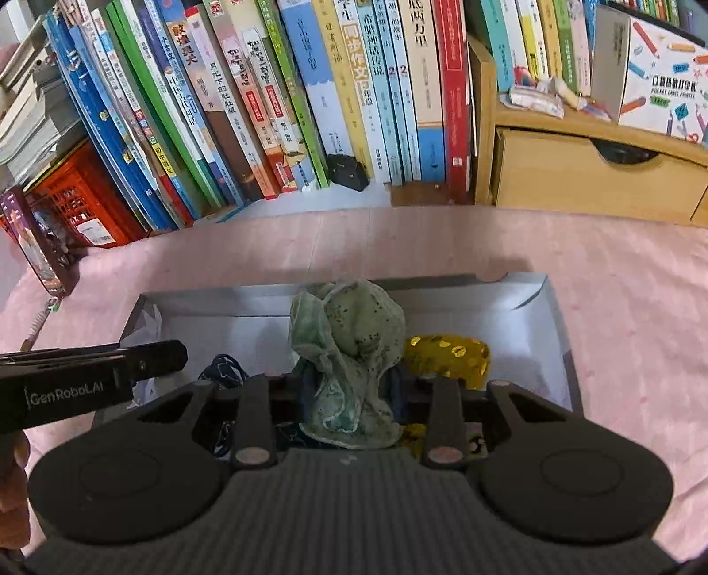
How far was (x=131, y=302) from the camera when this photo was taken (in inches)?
10.59

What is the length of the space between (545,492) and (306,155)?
0.997 ft

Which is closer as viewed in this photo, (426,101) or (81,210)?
(426,101)

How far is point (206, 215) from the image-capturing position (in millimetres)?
337

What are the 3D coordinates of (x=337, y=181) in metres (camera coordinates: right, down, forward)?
(-0.012, -0.098, 0.314)

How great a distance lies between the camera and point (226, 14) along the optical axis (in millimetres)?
178

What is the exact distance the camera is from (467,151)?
230 millimetres

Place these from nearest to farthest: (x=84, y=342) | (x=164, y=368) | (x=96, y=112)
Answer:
(x=164, y=368)
(x=96, y=112)
(x=84, y=342)

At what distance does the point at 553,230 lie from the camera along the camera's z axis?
22.7 cm

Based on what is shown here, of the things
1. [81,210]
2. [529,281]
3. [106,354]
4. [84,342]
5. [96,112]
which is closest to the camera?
[106,354]

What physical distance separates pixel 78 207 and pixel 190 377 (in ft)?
0.895

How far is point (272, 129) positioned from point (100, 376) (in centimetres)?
24.9

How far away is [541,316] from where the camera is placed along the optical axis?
169 mm

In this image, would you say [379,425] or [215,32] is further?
[215,32]

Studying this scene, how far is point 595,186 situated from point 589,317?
4.32 inches

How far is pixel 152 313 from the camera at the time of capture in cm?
23.6

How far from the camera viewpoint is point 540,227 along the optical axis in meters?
0.231

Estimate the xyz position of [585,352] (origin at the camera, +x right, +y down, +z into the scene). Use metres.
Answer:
(0.151, 0.046, 0.168)

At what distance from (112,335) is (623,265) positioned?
1.468ft

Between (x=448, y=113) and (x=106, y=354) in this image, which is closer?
(x=106, y=354)

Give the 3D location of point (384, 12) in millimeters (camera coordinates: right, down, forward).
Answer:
(25, -193, 178)

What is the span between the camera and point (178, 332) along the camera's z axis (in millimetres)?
234

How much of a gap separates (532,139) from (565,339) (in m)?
0.141
